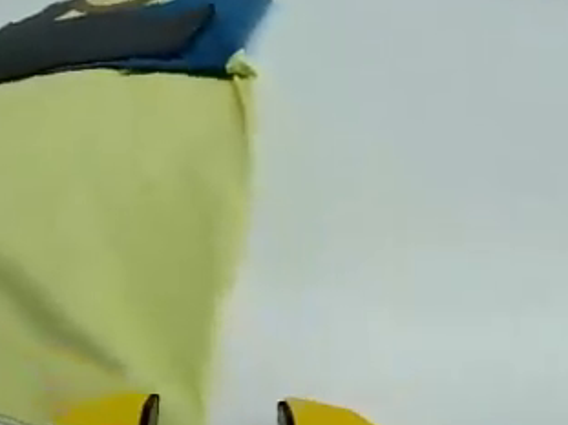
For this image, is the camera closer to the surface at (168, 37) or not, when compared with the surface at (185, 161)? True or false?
false
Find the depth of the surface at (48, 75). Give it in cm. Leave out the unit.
25.9
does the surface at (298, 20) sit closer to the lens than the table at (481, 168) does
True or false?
false
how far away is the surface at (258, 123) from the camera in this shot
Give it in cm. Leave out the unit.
22.1
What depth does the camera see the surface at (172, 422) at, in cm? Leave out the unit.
12.1
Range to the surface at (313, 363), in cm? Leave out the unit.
14.0
